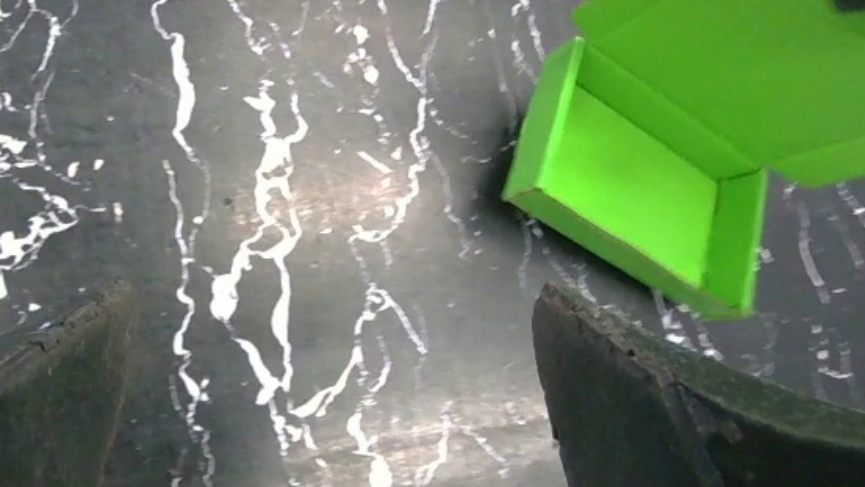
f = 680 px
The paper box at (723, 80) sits 22.6 centimetres from the gripper's fingertips.
